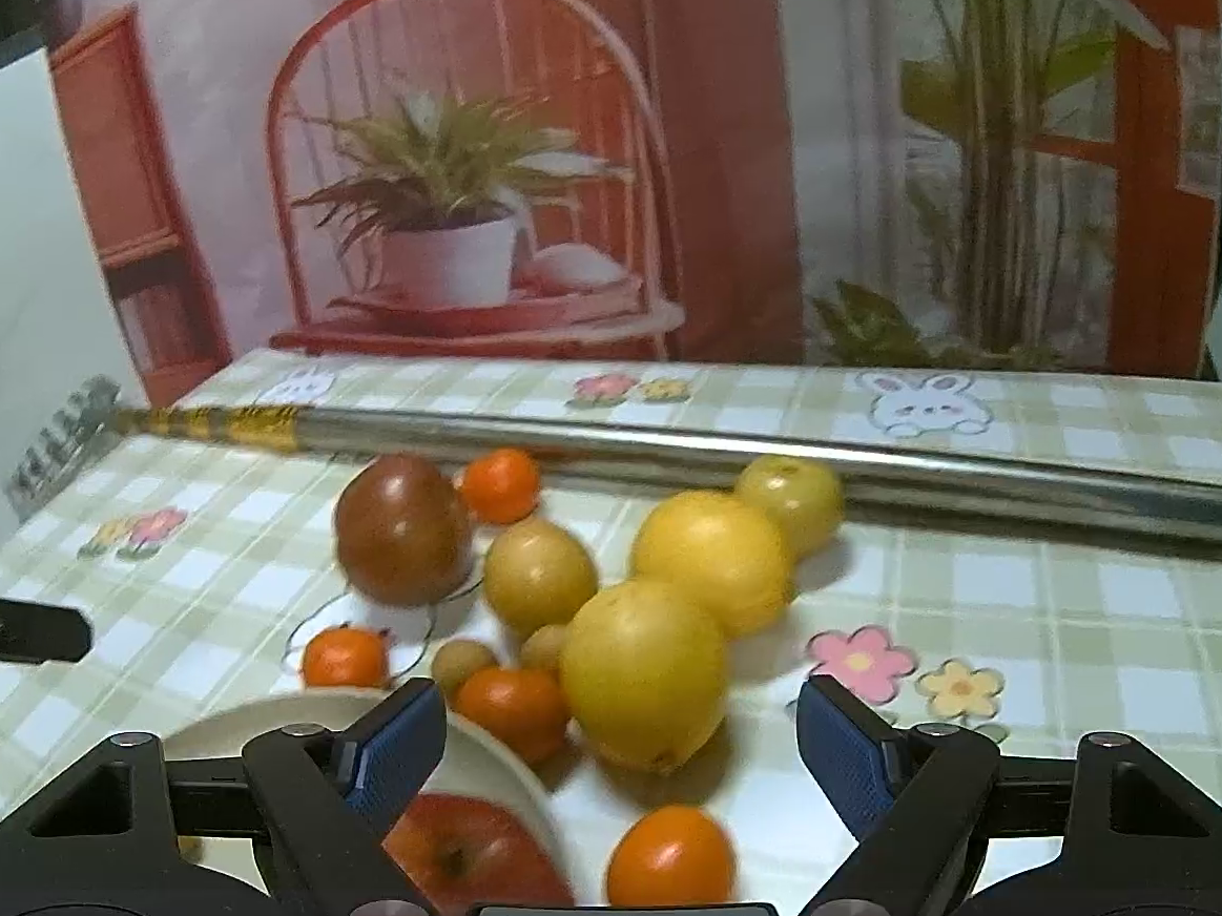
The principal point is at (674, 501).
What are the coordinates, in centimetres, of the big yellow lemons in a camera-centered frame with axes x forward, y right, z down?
23.1, 0.7, 4.9
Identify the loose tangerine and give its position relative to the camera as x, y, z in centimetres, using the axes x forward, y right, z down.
19.1, 1.2, 9.1
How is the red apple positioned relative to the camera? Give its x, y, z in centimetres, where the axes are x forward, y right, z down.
17.7, -3.7, 8.4
